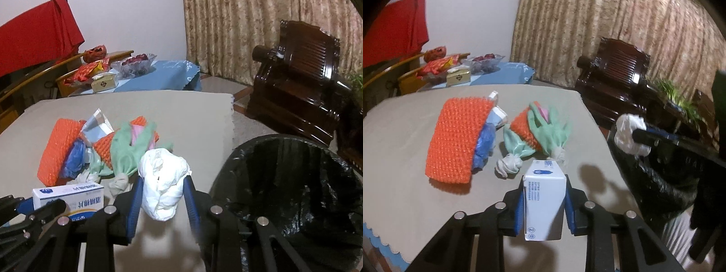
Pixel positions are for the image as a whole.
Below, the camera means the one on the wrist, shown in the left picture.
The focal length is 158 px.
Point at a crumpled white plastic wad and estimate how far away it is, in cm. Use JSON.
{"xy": [165, 187], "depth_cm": 11.9}
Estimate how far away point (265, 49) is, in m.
0.834
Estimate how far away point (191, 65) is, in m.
0.966
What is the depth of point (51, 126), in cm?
50.6
